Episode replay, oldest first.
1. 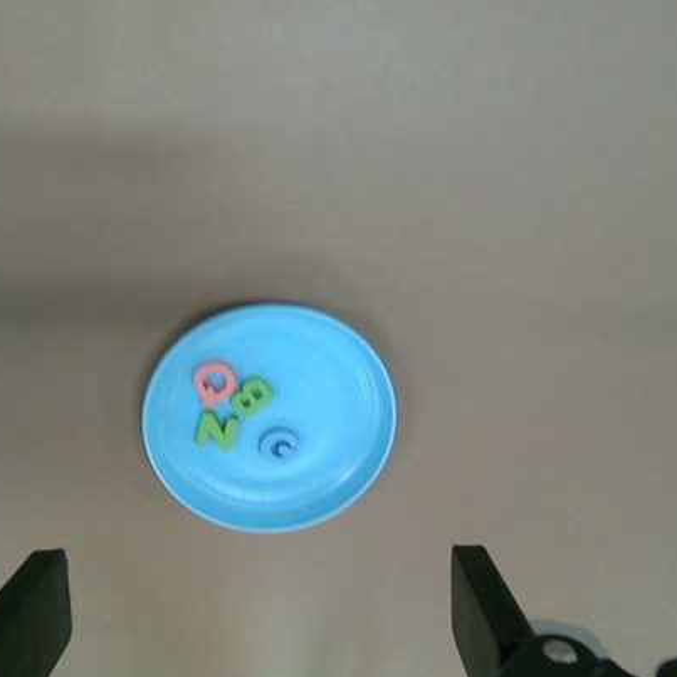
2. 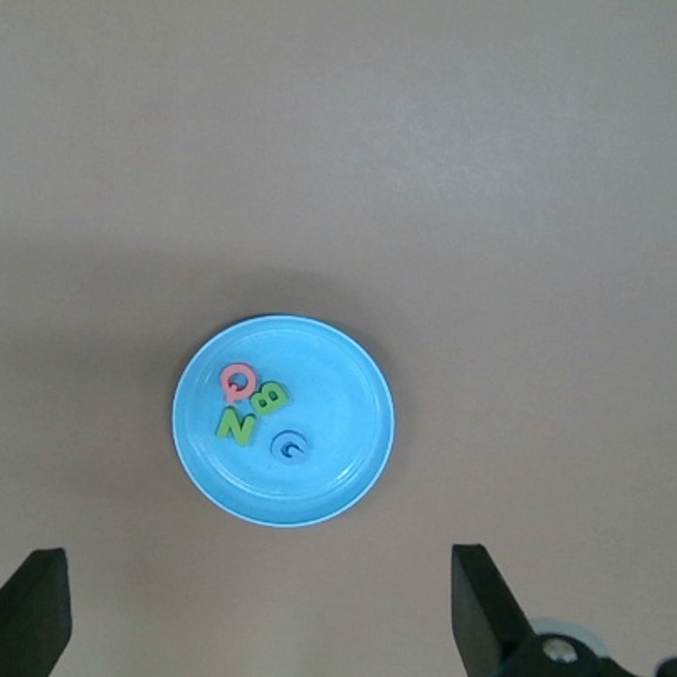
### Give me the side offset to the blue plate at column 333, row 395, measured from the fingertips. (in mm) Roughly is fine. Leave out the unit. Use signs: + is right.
42

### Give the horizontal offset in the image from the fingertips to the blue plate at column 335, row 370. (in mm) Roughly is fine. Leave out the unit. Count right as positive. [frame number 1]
39

